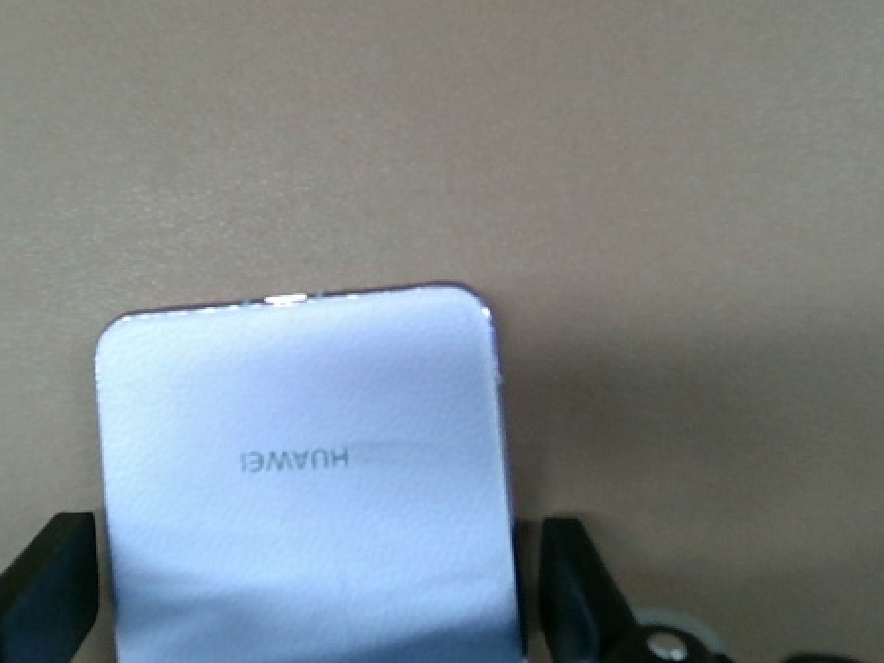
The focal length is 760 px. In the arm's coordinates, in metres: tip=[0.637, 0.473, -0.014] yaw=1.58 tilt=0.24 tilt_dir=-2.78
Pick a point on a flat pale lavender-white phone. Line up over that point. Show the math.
Flat pale lavender-white phone: at (308, 514)
Spot straight below the gripper: (326, 537)
Offset right in the image ≈ 0.000 m
Offset up in the image ≈ 0.010 m
Image right, in the arm's axes = (cos(yaw), sin(yaw)) = (cos(1.58), sin(1.58)) = (-0.009, 1.000)
Image up, in the arm's axes = (-sin(yaw), cos(yaw)) = (-1.000, -0.009)
Move = offset right × image right + offset up × image up = 0.000 × (-0.009, 1.000) + 0.010 × (-1.000, -0.009) = (-0.010, 0.000) m
Goal = tip + move = (0.637, 0.473) + (-0.010, 0.000) = (0.627, 0.473) m
Distance to move = √((-0.010)² + 0.000²) = 0.010 m
Lined up before the move (within 0.02 m)? 0.010 < 0.02, so yes
